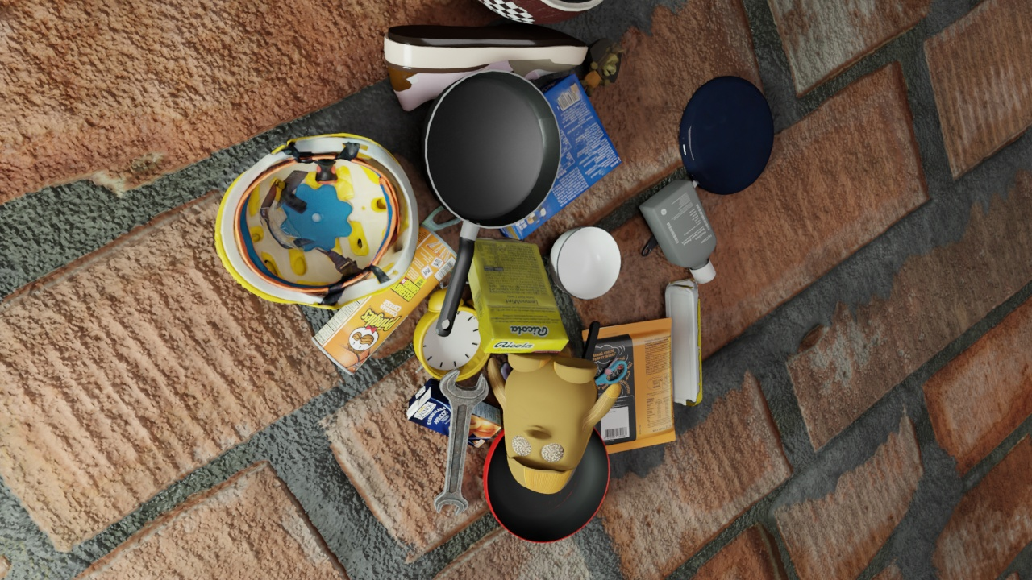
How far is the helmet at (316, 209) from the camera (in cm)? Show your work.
Opposite edges: (215, 221), (419, 221)
Real size across the line of sight ≈ 25.9 cm
Apparent size = 419 - 215 = 204 px
Focal length ≈ 740 px
Depth = focal length × real size / apparent size = 740 × 25.9 / 204 = 94.0 cm
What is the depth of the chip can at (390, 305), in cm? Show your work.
Opposite edges: (329, 358), (445, 241)
Real size across the line of sight ≈ 22.5 cm
Apparent size = √((445 - 329)² + (358 - 241)²) = 165 px
Depth = focal length × real size / apparent size = 740 × 22.5 / 165 = 100.9 cm
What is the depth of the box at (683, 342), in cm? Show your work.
Opposite edges: (680, 280), (687, 405)
Real size across the line of sight ≈ 21.3 cm
Apparent size = √((687 - 680)² + (405 - 280)²) = 125 px
Depth = focal length × real size / apparent size = 740 × 21.3 / 125 = 126.1 cm
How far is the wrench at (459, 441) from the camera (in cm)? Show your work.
Opposite edges: (457, 369), (449, 505)
Real size across the line of sight ≈ 20.0 cm
Apparent size = √((457 - 449)² + (505 - 369)²) = 136 px
Depth = focal length × real size / apparent size = 740 × 20.0 / 136 = 108.8 cm
